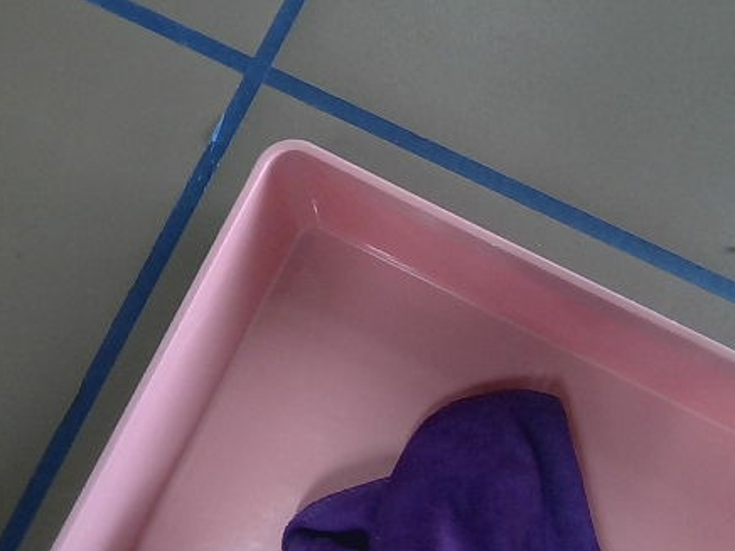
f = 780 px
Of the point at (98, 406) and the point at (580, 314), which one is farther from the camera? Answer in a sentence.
My answer is the point at (98, 406).
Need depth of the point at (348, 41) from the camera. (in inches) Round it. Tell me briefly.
Approximately 16 in.
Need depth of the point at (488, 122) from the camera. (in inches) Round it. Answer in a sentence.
I'd say 16 in.
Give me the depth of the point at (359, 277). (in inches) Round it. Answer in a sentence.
The camera is 15 in from the point at (359, 277).
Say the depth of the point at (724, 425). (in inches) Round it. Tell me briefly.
Maybe 15 in.
